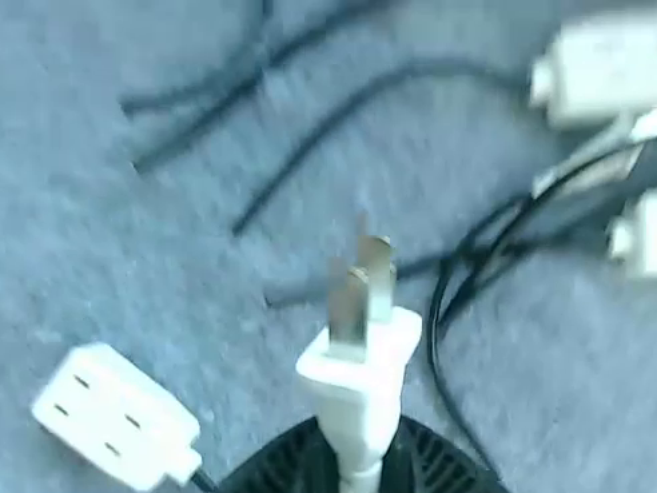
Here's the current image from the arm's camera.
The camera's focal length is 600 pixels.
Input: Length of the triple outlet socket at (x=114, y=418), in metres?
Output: 0.058m
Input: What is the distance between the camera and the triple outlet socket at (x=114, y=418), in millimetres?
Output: 207mm
